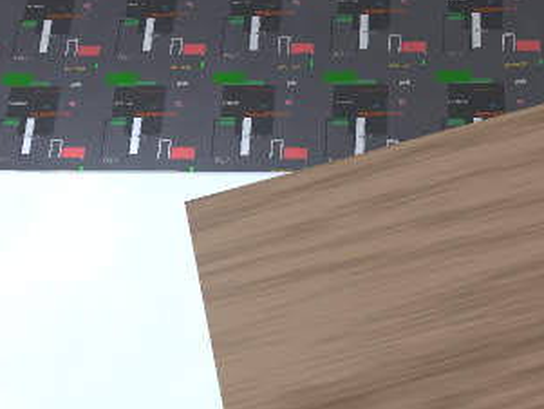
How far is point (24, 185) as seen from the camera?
28.7cm

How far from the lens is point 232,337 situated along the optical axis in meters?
0.241

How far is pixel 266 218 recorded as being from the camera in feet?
0.826

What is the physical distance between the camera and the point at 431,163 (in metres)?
0.239

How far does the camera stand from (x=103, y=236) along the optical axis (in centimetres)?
26.9

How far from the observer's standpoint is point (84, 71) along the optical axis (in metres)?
1.304
